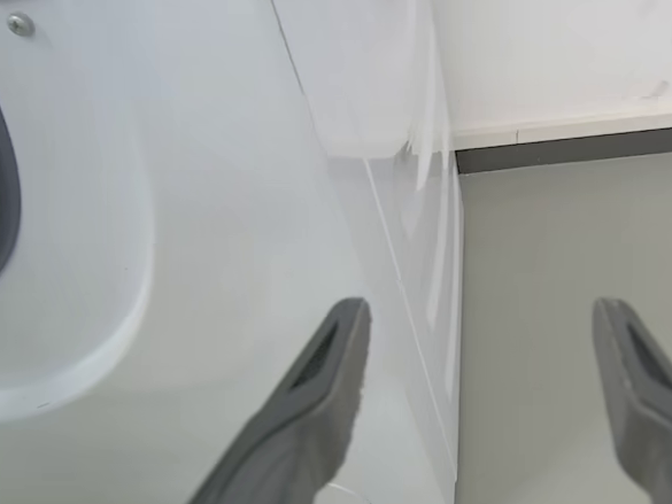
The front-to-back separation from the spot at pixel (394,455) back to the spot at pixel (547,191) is 44.2 cm.
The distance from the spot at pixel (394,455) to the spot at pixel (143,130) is 26.1 cm.
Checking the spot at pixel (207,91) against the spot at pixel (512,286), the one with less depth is the spot at pixel (207,91).
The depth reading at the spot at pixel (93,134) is 27.4 cm.
